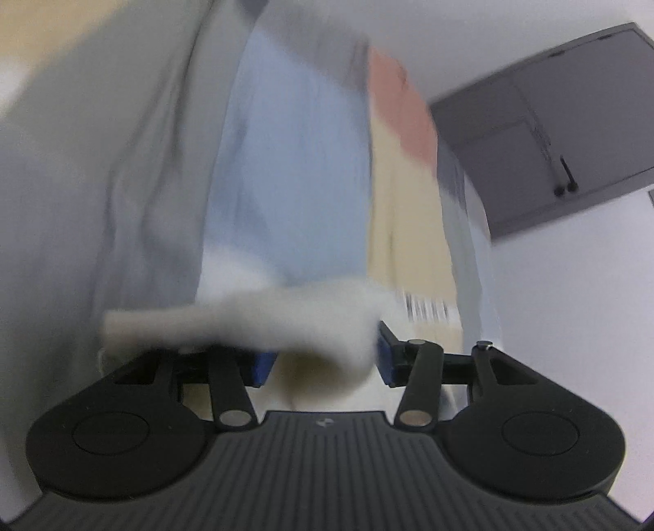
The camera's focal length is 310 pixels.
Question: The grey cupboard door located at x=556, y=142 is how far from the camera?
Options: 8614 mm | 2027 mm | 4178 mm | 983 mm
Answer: 983 mm

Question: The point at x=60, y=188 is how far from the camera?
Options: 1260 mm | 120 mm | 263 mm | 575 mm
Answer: 120 mm

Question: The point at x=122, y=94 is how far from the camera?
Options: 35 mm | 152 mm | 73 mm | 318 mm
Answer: 152 mm

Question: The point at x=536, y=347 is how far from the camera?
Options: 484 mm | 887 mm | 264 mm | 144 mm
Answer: 887 mm

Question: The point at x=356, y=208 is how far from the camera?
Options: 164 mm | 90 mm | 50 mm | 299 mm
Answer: 299 mm

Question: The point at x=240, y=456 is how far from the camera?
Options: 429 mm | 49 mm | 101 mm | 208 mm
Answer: 49 mm

